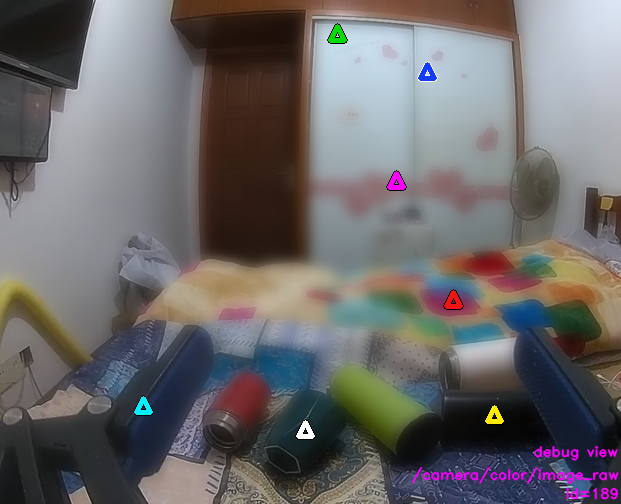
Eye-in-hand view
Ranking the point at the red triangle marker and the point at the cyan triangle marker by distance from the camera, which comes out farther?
The point at the red triangle marker

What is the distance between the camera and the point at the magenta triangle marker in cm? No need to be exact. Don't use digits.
Two hundred thirty centimetres

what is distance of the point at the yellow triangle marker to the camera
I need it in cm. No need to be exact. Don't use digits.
Thirty-five centimetres

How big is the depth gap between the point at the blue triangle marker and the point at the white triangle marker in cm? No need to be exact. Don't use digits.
One hundred seventy-nine centimetres

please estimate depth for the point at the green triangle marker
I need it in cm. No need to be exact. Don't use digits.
Two hundred fourteen centimetres

